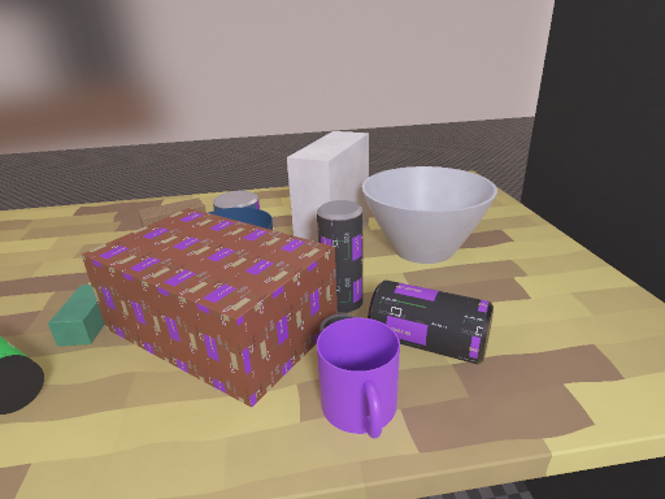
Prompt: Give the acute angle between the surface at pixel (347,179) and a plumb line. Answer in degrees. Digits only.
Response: 0

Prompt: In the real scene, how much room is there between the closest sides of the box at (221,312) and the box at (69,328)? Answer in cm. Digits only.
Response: 0.6

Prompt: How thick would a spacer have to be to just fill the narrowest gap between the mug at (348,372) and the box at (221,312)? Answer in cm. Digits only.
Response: 4.7

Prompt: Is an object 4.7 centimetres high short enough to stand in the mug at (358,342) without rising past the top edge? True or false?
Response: true

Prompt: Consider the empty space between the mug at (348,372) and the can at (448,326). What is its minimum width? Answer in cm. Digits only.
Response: 4.0

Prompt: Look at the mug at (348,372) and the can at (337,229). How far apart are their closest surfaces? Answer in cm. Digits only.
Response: 10.3

